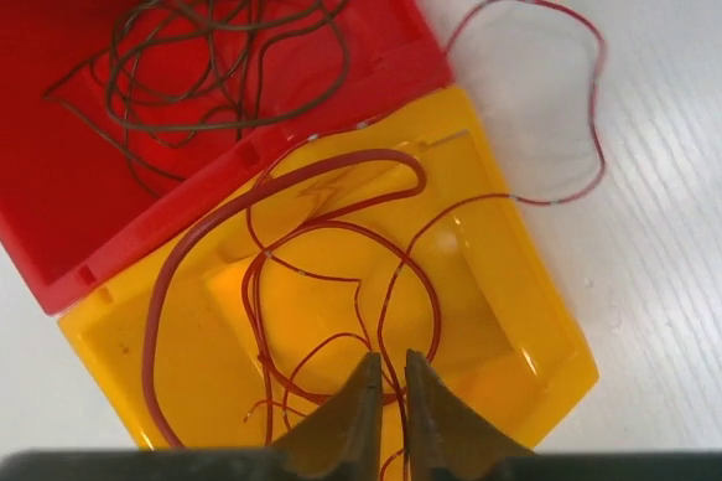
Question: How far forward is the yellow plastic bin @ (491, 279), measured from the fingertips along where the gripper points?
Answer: About 3.2 centimetres.

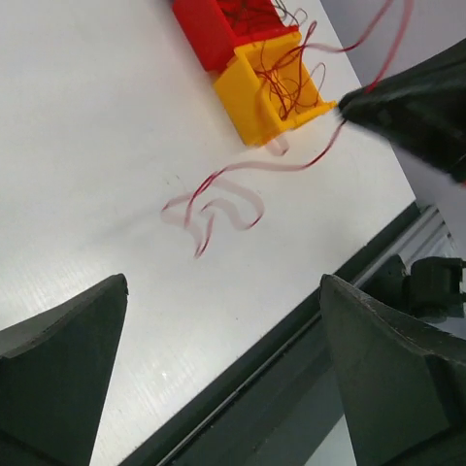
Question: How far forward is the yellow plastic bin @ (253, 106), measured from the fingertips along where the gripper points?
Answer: About 37.0 centimetres.

